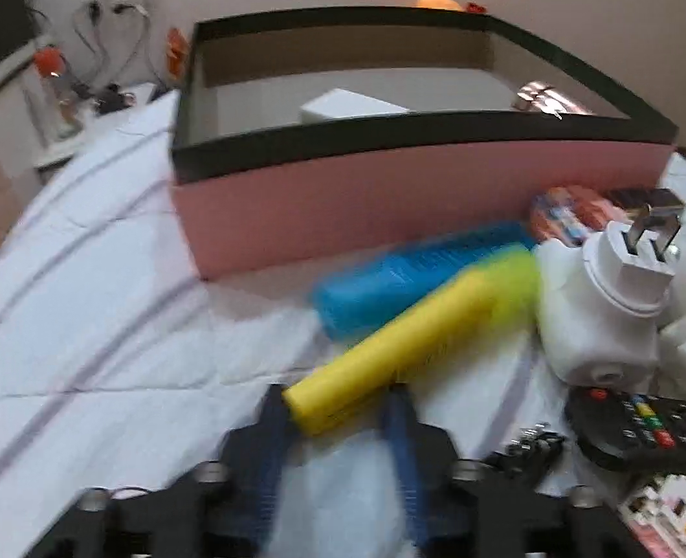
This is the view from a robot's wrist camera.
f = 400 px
Find the real distance, not the image one, between the spot at pixel (102, 11) and the spot at pixel (433, 115). Answer in centimeters. Just the number.
Answer: 126.0
Find how much deeper the spot at pixel (345, 96) is than the spot at pixel (450, 428) in this image. Answer in centimeters. Just the number.
Answer: 9.8
The spot at pixel (353, 312) nearer to the lens than the spot at pixel (551, 62)? Return a boolean.
Answer: True
Can you tell how far the spot at pixel (433, 115) is from the camera, in centimeters? Just the number.
Answer: 13.3
